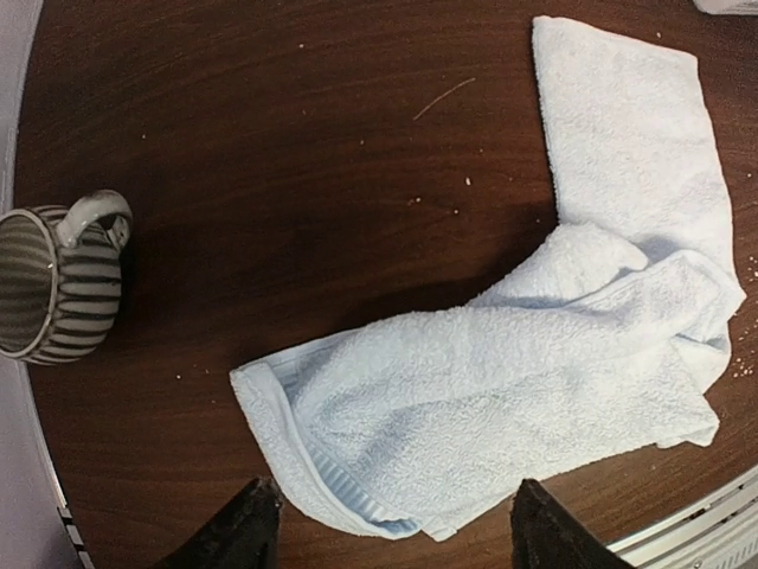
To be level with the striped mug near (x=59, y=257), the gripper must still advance 9 cm.
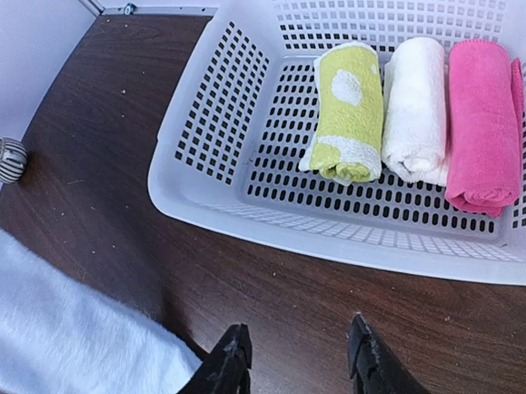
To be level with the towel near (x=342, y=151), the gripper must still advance 18 cm.
